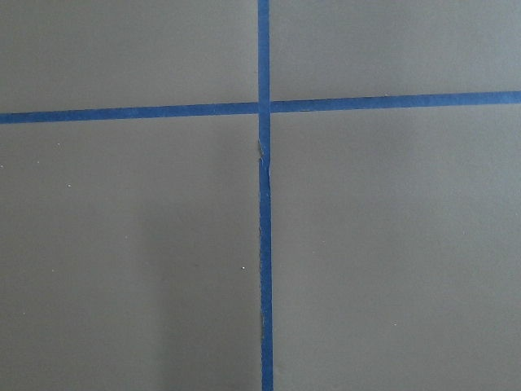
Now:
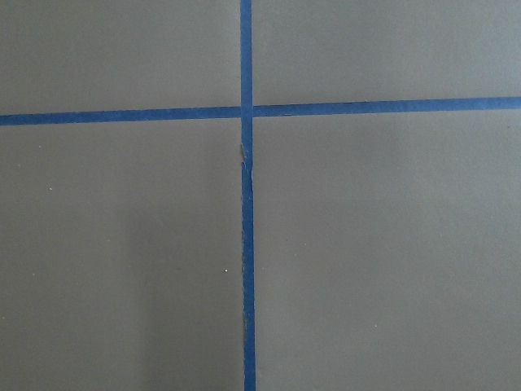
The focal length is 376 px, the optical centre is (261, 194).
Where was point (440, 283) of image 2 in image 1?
[463, 281]
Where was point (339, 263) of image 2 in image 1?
[359, 261]
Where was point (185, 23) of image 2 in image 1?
[202, 18]
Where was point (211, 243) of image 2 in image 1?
[228, 240]
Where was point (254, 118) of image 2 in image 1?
[272, 114]
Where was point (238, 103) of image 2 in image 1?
[256, 99]
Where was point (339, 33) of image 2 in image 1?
[358, 26]
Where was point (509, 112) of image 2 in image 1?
out of view
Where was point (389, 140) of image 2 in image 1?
[410, 135]
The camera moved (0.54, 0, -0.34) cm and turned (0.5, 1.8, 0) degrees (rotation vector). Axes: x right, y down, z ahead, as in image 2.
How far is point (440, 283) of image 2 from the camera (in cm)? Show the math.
Match in image 1: (463, 281)
Lens distortion: small
Corrected for the turn = (463, 281) rotated by (-0.5, -1.8, 0) degrees = (448, 283)
Parallax in x = 448 - 440 = 8 px, too small to triangulate
Estimated depth ≈ 32.5 cm
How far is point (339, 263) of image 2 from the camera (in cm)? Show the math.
Match in image 1: (359, 261)
Lens distortion: small
Corrected for the turn = (359, 261) rotated by (-0.5, -1.8, 0) degrees = (347, 264)
Parallax in x = 347 - 339 = 8 px, too small to triangulate
Estimated depth ≈ 33.1 cm
